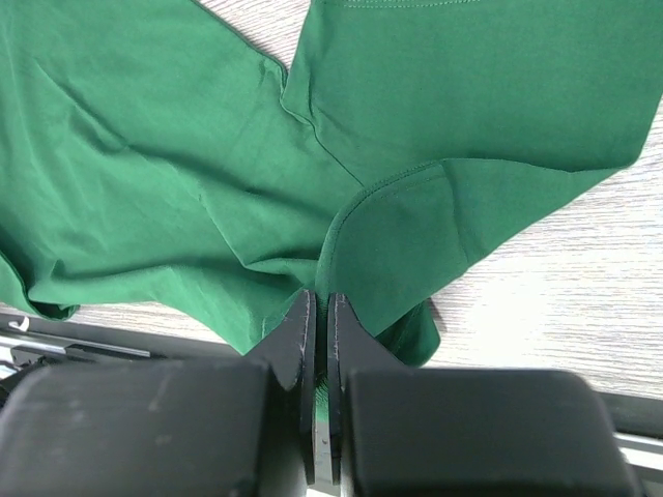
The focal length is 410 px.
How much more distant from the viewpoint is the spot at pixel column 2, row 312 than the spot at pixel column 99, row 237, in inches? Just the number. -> 7.0
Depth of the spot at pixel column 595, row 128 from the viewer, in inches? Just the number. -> 8.1
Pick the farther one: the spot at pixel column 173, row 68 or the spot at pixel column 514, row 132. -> spot at pixel column 173, row 68
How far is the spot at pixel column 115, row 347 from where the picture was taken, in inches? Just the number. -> 18.7
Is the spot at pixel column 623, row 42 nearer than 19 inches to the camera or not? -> Yes.
